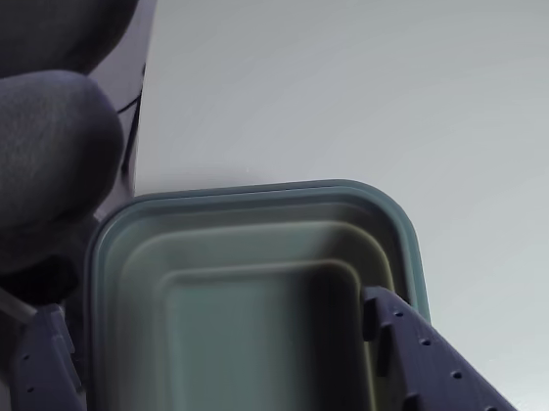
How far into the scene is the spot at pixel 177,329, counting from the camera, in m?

0.244m

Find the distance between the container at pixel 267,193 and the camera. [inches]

8.0in

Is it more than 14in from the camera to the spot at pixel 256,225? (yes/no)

no

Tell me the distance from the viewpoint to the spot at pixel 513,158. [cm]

29.1cm

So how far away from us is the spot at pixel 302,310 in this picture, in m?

0.244m

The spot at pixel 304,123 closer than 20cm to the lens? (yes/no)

no

